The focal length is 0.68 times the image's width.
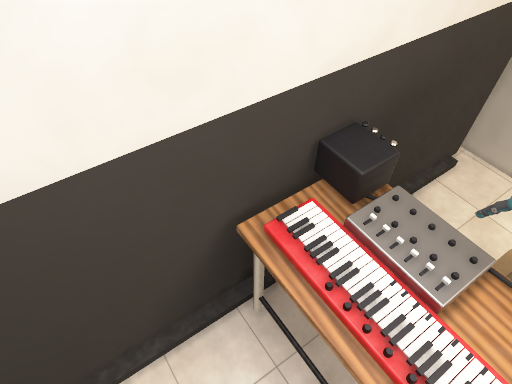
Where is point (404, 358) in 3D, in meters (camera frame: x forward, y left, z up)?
(1.100, -0.461, -0.516)

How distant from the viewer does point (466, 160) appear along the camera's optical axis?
2852mm

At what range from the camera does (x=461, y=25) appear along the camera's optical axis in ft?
5.520

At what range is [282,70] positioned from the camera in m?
1.191

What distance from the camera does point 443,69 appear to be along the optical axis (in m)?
1.857

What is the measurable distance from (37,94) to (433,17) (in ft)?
5.004

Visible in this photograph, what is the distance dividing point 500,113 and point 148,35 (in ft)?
8.829

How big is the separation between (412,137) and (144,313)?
1815mm

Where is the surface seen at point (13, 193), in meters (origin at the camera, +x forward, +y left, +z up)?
(0.913, 0.624, -0.004)

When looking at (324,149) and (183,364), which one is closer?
(324,149)

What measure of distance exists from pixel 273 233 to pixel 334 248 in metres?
0.243

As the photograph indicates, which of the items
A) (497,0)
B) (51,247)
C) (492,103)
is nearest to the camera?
(51,247)

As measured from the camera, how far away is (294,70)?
4.014ft

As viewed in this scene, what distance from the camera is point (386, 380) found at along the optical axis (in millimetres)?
1104

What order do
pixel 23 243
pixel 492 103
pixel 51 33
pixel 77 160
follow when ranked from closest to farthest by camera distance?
pixel 51 33 < pixel 77 160 < pixel 23 243 < pixel 492 103

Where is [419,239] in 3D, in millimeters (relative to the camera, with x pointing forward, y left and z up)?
(1347, -621, -180)

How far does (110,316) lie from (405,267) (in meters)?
1.208

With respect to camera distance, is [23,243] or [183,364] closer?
[23,243]

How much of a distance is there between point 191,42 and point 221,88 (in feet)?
0.601

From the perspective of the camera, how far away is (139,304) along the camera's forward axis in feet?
5.196

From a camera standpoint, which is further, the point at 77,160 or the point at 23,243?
the point at 23,243

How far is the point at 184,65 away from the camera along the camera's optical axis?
966 mm

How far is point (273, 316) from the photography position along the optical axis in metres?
1.798
